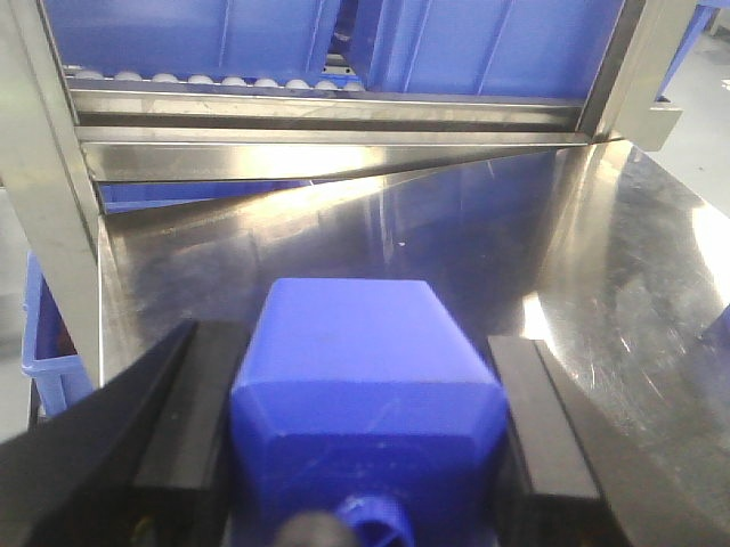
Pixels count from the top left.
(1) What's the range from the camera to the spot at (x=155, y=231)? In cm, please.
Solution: Approximately 50.3 cm.
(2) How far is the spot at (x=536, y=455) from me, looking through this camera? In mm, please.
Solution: About 76 mm from the camera.
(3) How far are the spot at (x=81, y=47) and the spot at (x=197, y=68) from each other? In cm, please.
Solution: About 10.6 cm apart.
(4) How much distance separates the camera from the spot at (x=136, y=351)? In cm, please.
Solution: It's 40.6 cm away.
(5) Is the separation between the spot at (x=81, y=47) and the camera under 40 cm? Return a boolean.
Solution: False
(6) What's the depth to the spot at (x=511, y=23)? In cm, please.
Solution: Maybe 62.0 cm.
